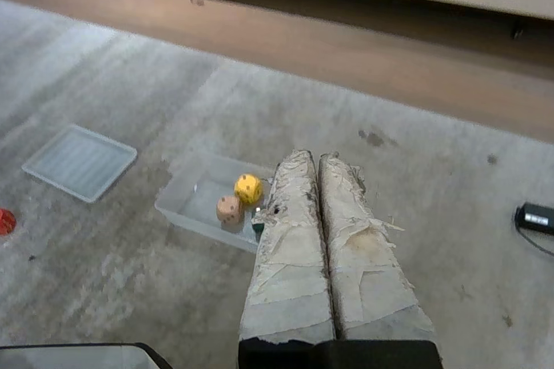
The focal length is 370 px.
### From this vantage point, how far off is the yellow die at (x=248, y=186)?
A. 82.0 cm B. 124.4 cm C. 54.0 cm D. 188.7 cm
A. 82.0 cm

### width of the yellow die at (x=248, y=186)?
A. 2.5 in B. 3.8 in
A. 2.5 in

